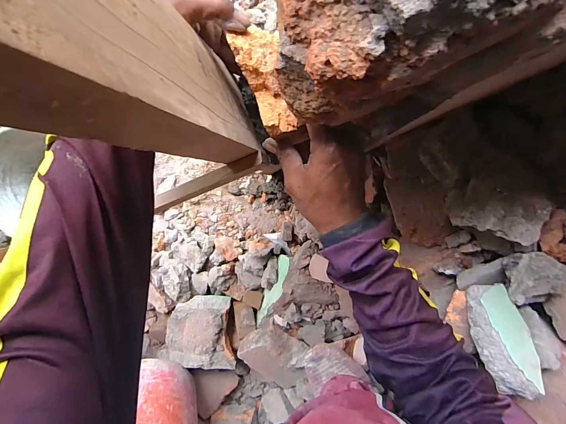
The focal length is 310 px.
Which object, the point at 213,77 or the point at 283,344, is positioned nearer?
the point at 213,77

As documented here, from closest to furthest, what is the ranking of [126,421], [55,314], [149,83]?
[149,83], [55,314], [126,421]

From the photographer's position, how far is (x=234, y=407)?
30.38 inches

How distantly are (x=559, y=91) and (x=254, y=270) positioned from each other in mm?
581

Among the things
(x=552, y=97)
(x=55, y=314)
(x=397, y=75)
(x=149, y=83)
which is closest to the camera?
(x=149, y=83)

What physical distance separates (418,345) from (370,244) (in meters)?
0.110

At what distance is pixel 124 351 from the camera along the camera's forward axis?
0.792 ft

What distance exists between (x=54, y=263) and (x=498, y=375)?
424 mm

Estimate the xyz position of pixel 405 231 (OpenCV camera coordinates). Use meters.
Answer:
(0.171, 0.027, 0.441)

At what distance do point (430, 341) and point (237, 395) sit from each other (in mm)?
666

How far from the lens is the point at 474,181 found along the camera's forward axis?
37.4 cm

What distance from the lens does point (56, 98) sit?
0.109 meters

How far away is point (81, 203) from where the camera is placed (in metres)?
0.230

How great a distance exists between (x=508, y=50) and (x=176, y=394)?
72.5 centimetres

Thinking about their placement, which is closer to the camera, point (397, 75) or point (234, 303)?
point (397, 75)

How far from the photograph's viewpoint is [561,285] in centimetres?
35.1

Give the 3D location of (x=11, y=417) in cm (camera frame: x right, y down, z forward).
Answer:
(-15.3, 11.6, 17.7)

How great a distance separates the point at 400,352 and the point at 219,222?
21.66 inches

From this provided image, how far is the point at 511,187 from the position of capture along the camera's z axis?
375 mm

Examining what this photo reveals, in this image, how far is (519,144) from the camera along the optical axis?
38.5cm

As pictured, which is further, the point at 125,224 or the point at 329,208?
the point at 329,208

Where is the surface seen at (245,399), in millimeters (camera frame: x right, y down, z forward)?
(-98, 482, 808)

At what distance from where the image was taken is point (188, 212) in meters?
0.785
